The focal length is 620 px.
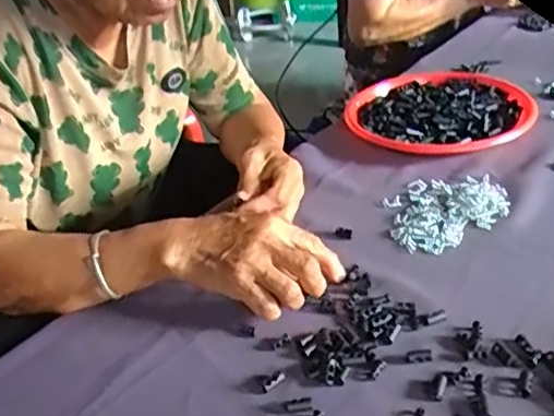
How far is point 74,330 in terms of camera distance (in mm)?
542

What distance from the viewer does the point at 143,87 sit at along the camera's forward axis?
0.74m

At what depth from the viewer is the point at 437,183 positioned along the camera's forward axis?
0.67 metres

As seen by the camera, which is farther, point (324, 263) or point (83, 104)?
point (83, 104)

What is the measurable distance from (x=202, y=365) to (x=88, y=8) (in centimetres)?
38.7

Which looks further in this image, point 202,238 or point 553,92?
point 553,92

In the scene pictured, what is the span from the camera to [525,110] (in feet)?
2.53

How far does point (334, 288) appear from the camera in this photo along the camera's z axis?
538 millimetres

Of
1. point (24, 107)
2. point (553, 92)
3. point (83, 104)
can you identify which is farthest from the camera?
point (553, 92)

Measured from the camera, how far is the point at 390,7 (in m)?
1.09

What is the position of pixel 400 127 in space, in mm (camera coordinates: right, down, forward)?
(151, -99, 757)

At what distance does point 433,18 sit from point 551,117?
43.9cm

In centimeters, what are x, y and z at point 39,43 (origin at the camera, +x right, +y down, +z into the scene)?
(-23.8, -16.5, 62.2)

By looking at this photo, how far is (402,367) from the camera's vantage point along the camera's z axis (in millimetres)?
459

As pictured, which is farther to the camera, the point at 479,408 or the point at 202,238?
the point at 202,238

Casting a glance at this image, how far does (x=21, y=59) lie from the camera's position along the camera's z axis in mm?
609

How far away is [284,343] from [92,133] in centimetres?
35.3

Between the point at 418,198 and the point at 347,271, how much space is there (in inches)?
5.91

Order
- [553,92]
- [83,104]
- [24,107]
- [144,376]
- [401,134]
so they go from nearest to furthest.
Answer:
1. [144,376]
2. [24,107]
3. [83,104]
4. [401,134]
5. [553,92]

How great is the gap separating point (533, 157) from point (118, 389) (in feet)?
1.66

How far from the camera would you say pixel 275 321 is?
1.668ft

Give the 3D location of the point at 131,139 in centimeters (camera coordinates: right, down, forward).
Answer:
(-17.3, -8.2, 73.7)

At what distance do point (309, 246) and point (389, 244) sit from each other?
0.357ft
